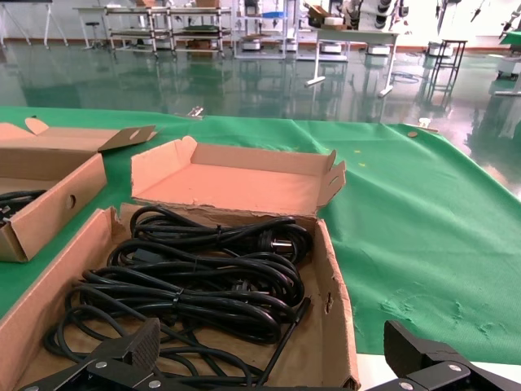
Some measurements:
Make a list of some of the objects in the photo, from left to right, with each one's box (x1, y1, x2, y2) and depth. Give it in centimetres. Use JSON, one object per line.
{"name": "brown cardboard box", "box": [0, 118, 155, 262], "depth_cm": 47.1}
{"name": "brown cardboard box", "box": [0, 137, 359, 391], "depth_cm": 45.6}
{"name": "black power cable", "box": [0, 190, 46, 227], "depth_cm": 37.3}
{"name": "black power cable", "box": [44, 206, 313, 389], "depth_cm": 27.0}
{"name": "metal shelf rack", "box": [105, 7, 174, 58], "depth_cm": 440.0}
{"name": "metal shelf rack", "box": [169, 7, 232, 58], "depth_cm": 413.1}
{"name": "brown cardboard box", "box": [187, 40, 213, 58], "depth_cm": 444.4}
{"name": "metal shelf rack", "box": [231, 0, 289, 59], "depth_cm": 435.6}
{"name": "metal shelf rack", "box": [293, 0, 350, 62], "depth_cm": 433.7}
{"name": "white table", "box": [305, 29, 399, 98], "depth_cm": 270.5}
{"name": "white table", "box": [357, 354, 521, 391], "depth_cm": 24.3}
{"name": "black stool", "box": [433, 39, 467, 80], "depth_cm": 362.9}

